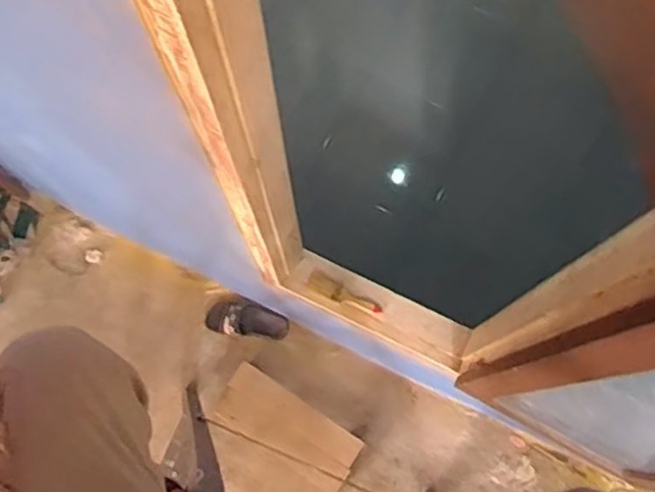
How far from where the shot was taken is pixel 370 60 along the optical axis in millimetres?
2640

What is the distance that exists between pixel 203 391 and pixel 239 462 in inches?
9.62

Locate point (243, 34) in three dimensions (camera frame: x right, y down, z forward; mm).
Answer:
(-83, -210, 675)

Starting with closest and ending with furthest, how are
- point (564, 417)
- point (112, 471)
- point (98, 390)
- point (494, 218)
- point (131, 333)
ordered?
point (112, 471)
point (98, 390)
point (564, 417)
point (131, 333)
point (494, 218)

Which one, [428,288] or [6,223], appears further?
[428,288]

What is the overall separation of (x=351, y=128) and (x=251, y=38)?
203.9cm

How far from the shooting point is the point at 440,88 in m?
2.496

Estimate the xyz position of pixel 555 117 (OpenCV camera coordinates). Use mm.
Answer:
(754, -425, 2232)

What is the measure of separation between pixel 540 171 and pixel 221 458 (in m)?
1.384

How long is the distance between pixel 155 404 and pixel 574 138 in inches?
62.15

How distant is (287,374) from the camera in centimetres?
234.0

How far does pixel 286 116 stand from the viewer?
2.863 m

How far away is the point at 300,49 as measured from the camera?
2.747m

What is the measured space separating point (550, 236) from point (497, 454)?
721mm

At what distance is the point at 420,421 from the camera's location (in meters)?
2.186

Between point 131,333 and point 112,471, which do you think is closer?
point 112,471

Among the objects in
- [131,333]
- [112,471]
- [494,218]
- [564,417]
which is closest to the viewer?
[112,471]

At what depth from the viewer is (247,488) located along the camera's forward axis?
81.79 inches

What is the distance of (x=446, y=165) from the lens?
252.7 cm

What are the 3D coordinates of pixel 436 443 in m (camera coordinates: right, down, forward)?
(0.345, 0.624, 2.145)

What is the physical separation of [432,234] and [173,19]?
2120mm

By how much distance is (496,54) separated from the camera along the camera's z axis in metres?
2.335

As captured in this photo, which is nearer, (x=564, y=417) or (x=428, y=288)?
(x=564, y=417)
